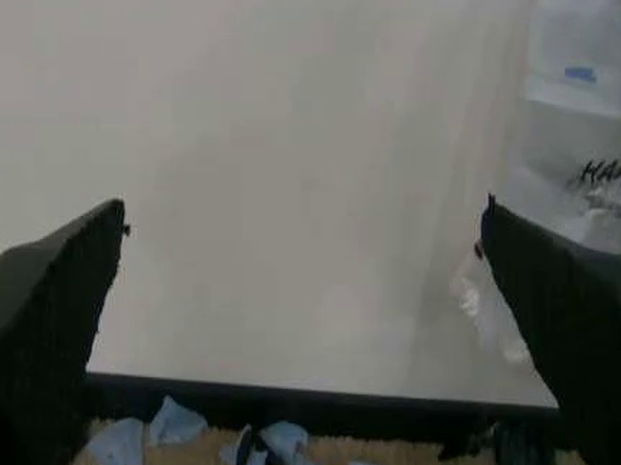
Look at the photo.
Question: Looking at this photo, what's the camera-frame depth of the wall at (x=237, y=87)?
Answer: 14.0 inches

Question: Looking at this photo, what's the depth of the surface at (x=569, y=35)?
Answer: 12.8 inches

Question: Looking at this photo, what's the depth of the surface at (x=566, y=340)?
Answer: 3.9 inches

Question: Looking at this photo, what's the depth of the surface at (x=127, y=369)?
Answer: 18.5 inches

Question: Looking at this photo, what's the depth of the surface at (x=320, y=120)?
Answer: 14.8 inches

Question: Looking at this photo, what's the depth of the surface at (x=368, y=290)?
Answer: 18.1 inches

